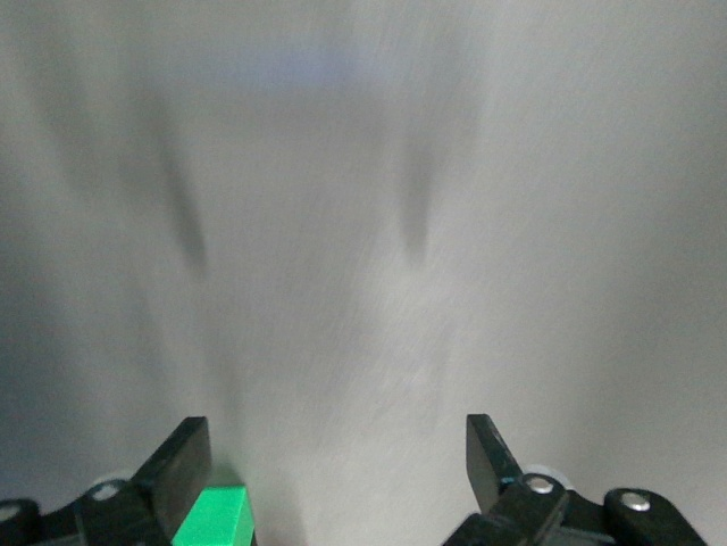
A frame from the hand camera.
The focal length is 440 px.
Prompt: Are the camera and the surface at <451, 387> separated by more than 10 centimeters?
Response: Yes

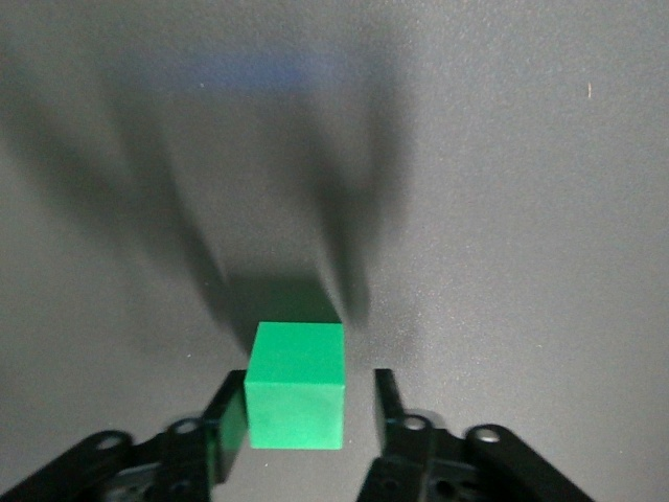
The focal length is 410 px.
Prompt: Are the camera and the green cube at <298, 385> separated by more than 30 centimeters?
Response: No

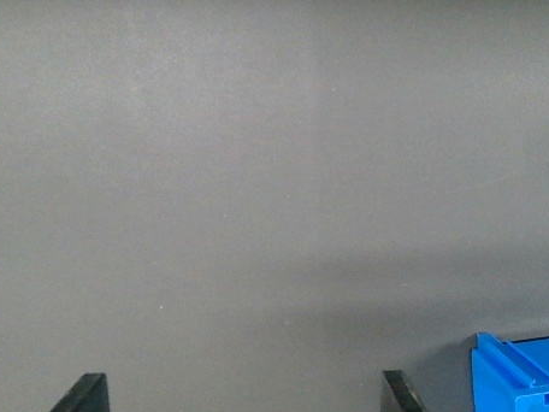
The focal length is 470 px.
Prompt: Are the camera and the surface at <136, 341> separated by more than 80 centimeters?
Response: No

